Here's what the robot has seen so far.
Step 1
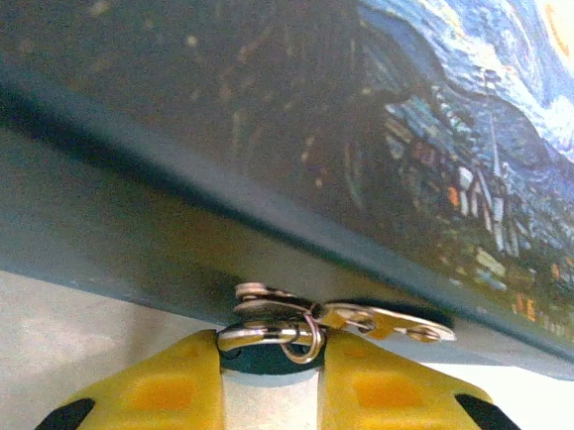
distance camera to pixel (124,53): 0.028 meters
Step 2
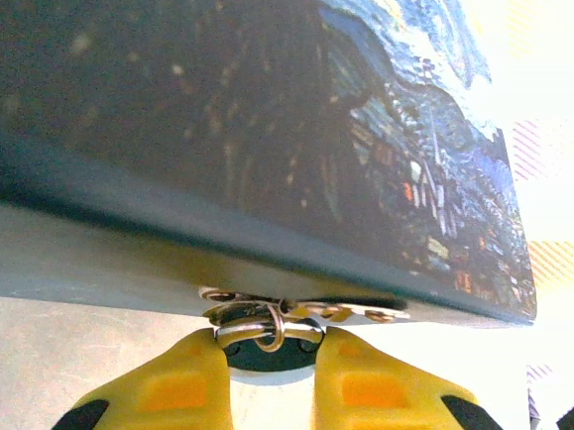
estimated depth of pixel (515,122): 0.577 meters
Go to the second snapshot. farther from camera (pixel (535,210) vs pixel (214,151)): Pixel (535,210)
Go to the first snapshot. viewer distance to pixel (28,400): 0.075 meters
